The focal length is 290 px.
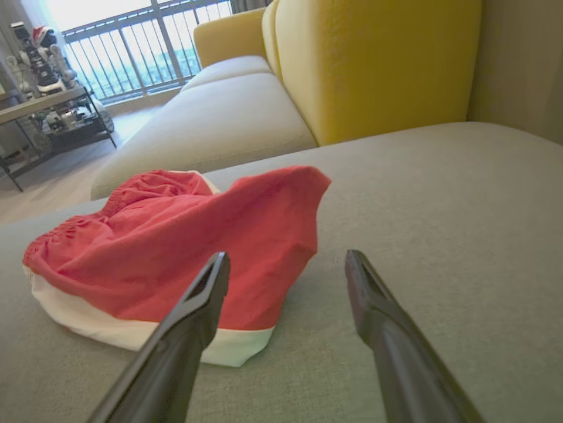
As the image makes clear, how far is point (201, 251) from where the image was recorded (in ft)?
0.731

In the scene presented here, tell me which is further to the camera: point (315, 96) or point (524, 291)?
point (315, 96)

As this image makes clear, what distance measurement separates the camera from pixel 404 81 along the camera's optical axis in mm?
579

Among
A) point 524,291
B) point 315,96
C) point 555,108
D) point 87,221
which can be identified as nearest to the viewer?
point 524,291

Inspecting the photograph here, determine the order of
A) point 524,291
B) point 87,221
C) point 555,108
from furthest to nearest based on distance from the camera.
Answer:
point 555,108 > point 87,221 > point 524,291

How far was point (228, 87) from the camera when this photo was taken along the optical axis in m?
1.337

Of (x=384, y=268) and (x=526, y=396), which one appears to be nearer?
(x=526, y=396)

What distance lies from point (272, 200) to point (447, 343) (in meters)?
0.152

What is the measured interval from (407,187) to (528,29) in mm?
383

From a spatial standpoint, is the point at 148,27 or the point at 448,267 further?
the point at 148,27

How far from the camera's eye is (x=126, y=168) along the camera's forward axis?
707mm

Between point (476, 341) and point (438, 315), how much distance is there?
2.7cm

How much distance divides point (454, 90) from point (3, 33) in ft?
14.494

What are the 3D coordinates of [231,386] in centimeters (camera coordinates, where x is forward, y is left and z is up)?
(18.7, 3.4, -11.8)

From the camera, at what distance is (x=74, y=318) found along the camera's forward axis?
0.775ft

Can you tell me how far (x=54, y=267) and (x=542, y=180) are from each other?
0.492 metres

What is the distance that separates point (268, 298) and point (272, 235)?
0.045 meters

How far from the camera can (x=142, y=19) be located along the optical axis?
135.15 inches

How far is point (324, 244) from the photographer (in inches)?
10.96

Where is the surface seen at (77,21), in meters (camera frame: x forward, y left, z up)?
(3.390, 2.336, 2.177)

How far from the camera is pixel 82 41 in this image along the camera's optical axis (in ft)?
11.411

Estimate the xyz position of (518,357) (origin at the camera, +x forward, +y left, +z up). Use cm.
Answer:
(16.8, -14.7, -9.0)

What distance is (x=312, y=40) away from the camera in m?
0.596
